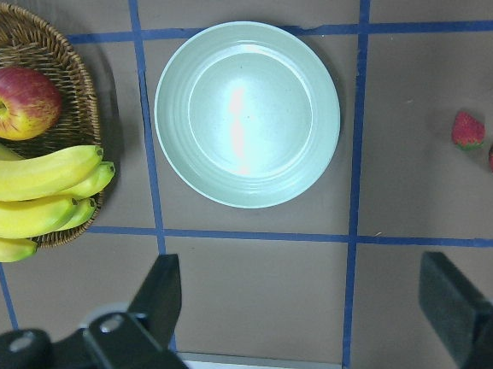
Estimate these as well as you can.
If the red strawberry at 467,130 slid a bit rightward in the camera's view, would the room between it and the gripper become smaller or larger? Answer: larger
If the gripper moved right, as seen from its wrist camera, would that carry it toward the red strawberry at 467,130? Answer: yes
